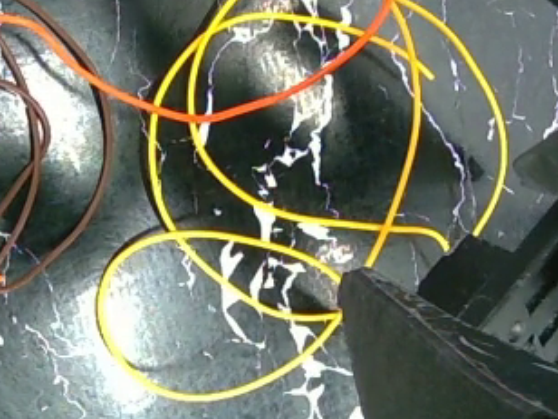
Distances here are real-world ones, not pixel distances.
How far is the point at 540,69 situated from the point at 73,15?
0.598 ft

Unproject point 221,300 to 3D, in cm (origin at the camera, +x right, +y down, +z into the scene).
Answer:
(-1.9, 3.0, 23.4)

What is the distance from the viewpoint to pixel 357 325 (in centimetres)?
14.6

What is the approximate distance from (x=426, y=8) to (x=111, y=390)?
170 mm

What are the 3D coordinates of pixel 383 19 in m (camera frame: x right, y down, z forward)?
(0.033, -0.062, 0.233)

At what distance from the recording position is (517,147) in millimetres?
287

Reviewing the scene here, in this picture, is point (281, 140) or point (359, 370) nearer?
point (359, 370)

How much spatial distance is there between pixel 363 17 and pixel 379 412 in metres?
0.153

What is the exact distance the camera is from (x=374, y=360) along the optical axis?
13.5 cm

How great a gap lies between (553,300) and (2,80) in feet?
0.482

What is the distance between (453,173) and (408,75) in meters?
0.042

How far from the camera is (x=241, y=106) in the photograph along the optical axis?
0.224 m

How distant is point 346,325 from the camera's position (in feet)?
0.507

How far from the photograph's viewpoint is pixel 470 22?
26.7 cm

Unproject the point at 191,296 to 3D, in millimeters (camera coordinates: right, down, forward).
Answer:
(-29, 28, 229)

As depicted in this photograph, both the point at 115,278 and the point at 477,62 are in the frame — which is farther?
the point at 477,62

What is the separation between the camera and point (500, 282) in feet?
0.426

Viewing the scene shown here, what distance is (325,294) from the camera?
253mm

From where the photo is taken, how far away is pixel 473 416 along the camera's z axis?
95mm

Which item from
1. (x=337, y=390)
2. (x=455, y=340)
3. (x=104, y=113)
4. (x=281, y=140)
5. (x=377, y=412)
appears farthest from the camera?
(x=337, y=390)

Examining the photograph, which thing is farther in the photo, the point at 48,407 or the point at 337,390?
the point at 337,390

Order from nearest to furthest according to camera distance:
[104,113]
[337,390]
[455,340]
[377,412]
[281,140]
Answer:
[455,340] < [377,412] < [104,113] < [281,140] < [337,390]
